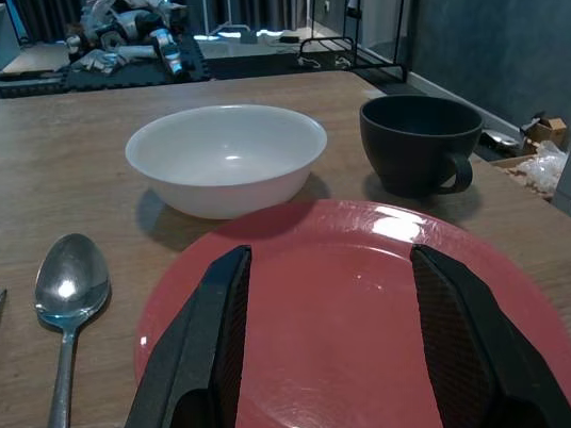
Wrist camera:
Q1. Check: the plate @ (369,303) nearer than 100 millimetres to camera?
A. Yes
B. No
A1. B

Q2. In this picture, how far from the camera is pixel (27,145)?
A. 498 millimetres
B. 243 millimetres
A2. A

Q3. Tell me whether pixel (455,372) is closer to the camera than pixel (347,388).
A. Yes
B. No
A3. A

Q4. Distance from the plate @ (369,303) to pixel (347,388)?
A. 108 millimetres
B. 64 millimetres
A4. B

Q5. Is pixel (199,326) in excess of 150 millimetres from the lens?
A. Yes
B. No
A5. B

